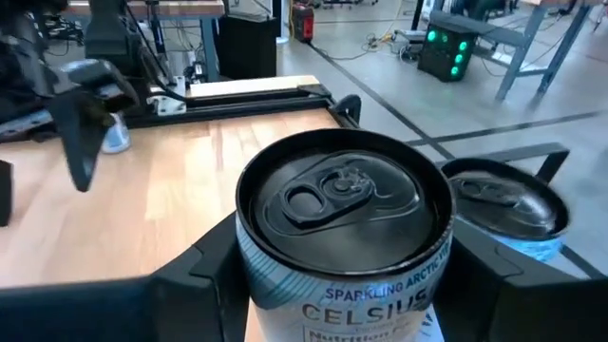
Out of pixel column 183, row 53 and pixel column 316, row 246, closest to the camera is pixel column 316, row 246.
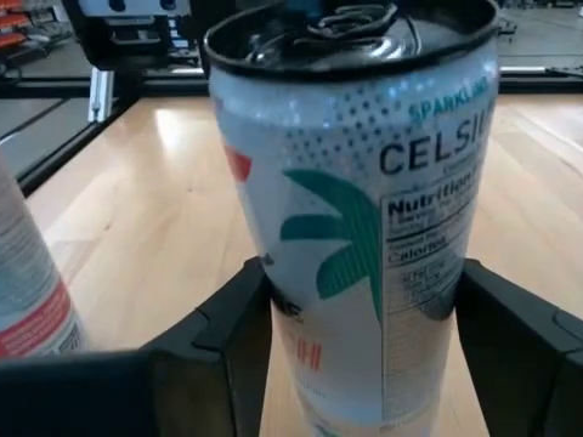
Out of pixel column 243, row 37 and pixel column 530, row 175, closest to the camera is pixel column 243, row 37.
